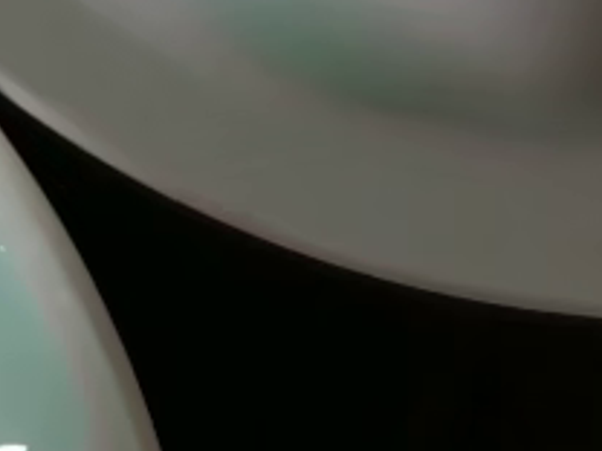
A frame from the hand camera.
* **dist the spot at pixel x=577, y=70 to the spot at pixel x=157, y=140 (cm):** 4.1
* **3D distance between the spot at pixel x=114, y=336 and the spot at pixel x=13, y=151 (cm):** 2.1
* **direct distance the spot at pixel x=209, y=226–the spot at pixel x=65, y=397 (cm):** 2.4
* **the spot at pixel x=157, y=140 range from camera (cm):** 8.8
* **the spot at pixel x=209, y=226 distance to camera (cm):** 10.1
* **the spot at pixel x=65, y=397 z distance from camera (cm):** 9.1
